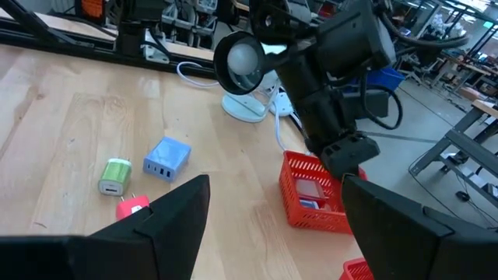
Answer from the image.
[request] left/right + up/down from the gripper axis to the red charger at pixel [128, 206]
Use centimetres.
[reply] Left 13.7 centimetres; down 9.9 centimetres.
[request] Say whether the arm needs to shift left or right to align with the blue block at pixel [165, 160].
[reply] Left.
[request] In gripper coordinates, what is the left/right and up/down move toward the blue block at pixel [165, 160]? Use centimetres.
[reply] Left 12.4 centimetres; down 8.6 centimetres.
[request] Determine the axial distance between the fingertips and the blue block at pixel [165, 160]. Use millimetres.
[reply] 205 millimetres.
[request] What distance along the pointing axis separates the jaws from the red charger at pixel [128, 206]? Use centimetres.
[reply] 12.1 centimetres.
